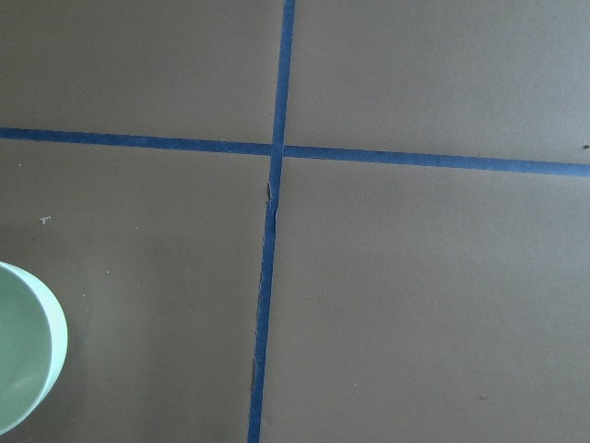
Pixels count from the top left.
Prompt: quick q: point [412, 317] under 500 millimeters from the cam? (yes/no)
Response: Yes.

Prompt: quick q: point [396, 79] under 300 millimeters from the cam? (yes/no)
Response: No.

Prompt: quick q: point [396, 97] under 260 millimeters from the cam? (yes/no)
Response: No.

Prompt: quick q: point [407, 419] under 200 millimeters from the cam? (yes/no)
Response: No.

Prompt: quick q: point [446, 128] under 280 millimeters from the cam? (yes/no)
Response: No.

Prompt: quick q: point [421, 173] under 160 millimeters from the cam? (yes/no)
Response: No.

